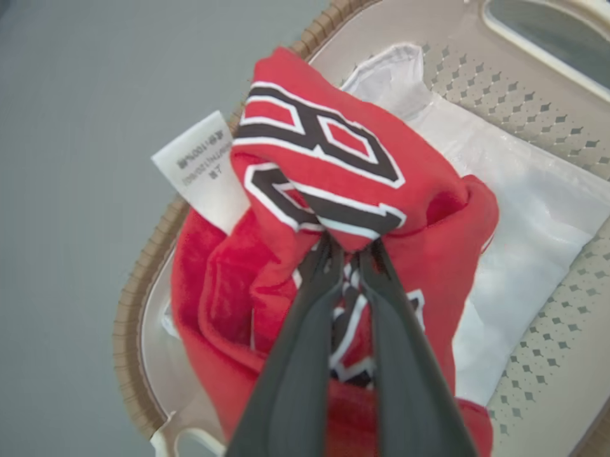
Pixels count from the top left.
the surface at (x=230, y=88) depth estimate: 33.3 centimeters
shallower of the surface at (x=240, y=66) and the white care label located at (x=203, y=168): The white care label located at (x=203, y=168)
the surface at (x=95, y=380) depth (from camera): 34.0 centimeters
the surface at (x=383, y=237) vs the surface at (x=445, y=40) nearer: The surface at (x=383, y=237)
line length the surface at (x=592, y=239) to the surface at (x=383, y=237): 19.3 centimeters
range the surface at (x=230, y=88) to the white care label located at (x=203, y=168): 27.3 centimeters
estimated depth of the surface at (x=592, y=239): 18.7 centimeters
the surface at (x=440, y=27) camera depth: 17.6 centimeters
